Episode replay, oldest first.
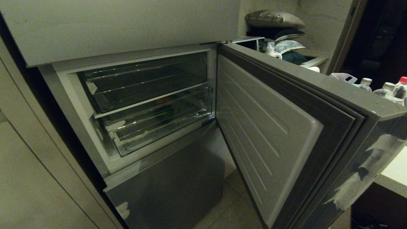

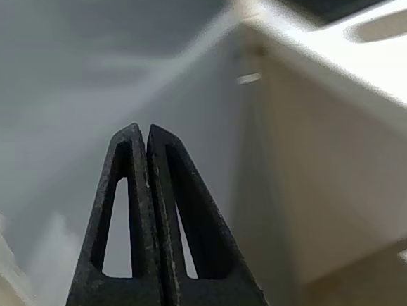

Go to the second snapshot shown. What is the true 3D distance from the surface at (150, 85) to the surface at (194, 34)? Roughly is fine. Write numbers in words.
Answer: four inches
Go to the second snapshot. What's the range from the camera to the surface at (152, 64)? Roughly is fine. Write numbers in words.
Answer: twenty-six inches
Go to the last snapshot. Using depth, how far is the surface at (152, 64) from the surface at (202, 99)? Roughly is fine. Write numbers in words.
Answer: four inches
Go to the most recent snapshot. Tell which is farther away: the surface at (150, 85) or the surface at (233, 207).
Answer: the surface at (233, 207)
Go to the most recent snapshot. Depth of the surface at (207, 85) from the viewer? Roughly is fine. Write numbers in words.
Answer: twenty-eight inches
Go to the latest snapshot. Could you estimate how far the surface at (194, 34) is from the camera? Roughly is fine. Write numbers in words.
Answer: twenty-six inches
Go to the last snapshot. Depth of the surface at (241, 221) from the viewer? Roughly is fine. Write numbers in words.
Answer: thirty-five inches
